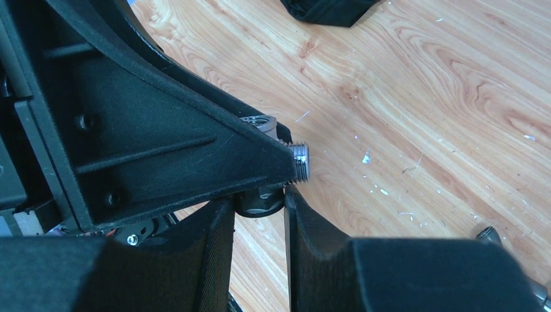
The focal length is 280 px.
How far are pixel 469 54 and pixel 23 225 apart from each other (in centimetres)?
40.3

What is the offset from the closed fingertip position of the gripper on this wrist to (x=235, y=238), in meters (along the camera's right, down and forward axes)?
(-0.040, 0.084, 0.194)

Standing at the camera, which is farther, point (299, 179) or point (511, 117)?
point (511, 117)

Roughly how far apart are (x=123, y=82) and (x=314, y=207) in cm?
26.3

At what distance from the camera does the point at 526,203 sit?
0.269 m

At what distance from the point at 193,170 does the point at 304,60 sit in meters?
0.301

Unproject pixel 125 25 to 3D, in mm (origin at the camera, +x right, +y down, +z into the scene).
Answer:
(-65, -57, 123)

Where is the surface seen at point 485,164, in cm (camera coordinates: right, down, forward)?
(22.0, 1.1, 28.6)

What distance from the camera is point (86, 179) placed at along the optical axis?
96 mm

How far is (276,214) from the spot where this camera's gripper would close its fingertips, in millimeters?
194

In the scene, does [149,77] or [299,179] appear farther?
[299,179]

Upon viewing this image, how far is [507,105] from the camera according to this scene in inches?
11.53

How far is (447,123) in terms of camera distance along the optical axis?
305mm

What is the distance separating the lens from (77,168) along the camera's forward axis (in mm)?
92

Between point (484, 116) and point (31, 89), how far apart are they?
36.8 cm

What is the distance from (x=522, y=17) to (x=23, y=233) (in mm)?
456

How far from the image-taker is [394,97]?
1.075ft

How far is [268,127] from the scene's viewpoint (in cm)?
12.8

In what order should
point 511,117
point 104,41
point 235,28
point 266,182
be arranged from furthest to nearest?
point 235,28
point 511,117
point 266,182
point 104,41

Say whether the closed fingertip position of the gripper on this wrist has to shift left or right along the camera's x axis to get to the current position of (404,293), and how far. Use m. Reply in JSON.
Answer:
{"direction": "right", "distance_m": 0.020}

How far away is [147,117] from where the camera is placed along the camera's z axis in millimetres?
103

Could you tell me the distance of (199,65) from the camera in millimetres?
419

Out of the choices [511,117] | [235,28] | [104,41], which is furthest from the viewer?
[235,28]

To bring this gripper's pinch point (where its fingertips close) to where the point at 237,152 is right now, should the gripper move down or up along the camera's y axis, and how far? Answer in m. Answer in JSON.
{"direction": "up", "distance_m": 0.020}

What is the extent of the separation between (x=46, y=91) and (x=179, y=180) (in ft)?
0.168

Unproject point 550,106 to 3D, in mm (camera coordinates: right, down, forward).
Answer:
(282, -49, 282)

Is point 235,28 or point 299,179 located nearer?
point 299,179
